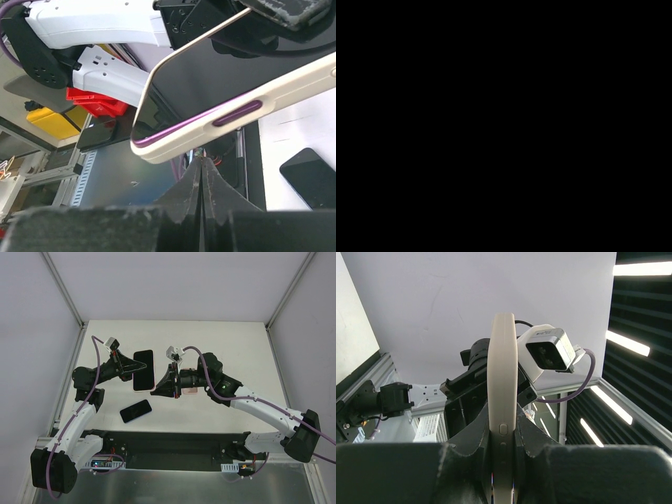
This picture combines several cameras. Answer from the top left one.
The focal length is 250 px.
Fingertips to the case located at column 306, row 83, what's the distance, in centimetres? roughly 8.6 centimetres
